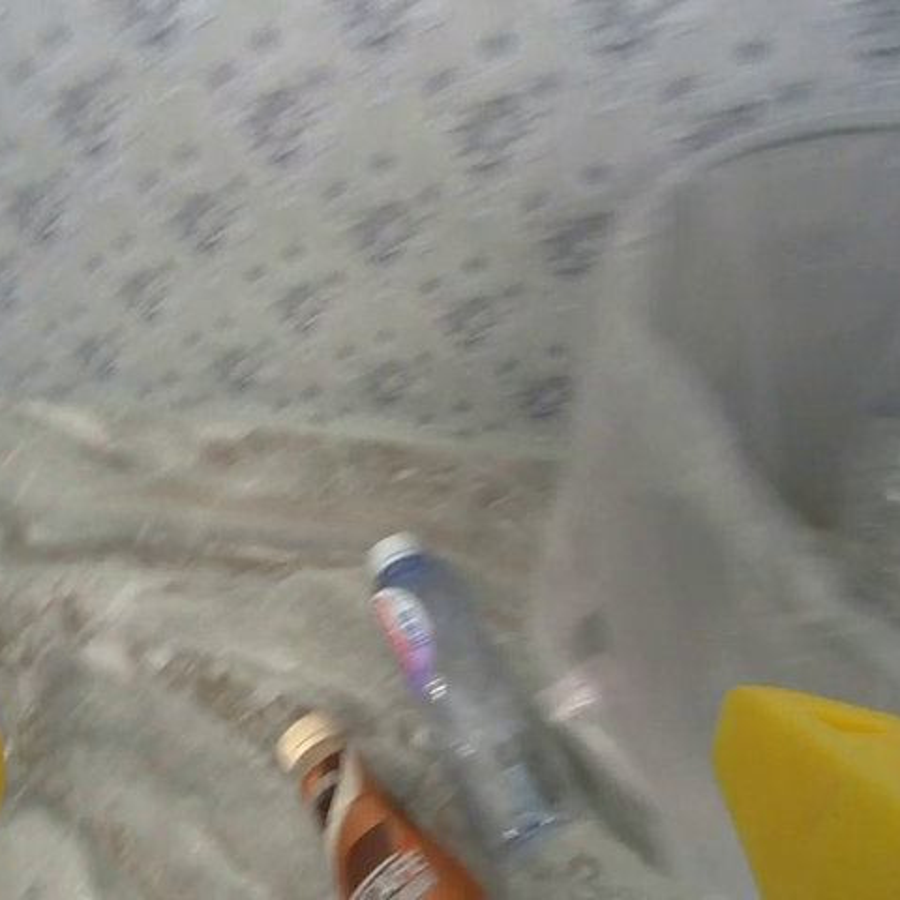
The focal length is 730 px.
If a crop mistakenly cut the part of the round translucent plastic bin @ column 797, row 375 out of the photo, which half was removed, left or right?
right

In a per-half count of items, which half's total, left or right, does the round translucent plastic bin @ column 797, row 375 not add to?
left

